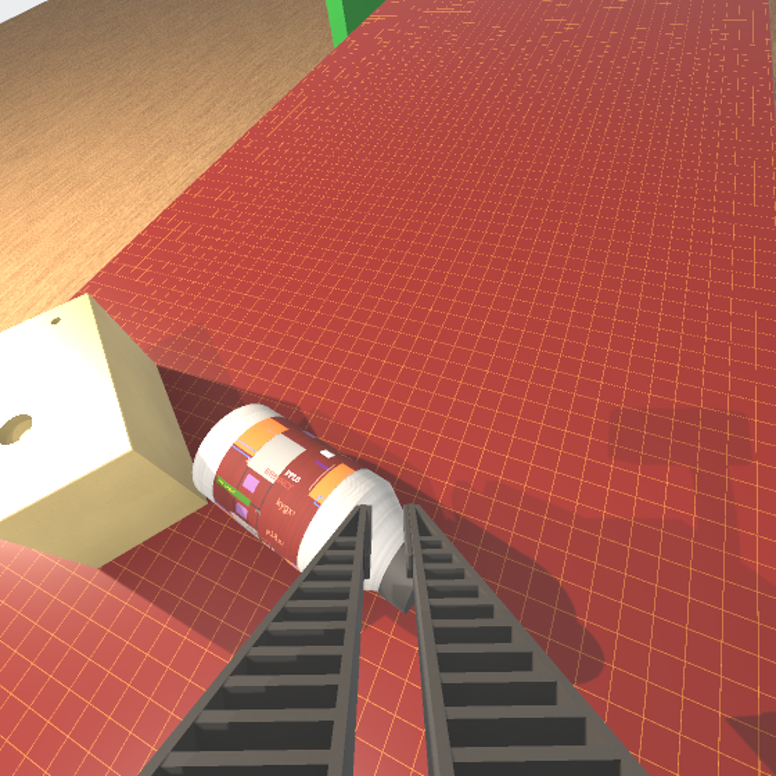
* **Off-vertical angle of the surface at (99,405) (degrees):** 90 deg
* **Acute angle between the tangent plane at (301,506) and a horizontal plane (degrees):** 15 deg
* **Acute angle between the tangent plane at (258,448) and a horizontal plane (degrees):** 6 deg
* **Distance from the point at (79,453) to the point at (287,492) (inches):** 4 inches
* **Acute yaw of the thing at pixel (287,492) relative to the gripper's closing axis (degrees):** 35 deg
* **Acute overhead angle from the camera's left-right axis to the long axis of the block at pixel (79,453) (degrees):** 58 deg
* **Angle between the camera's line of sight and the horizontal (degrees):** 56 deg
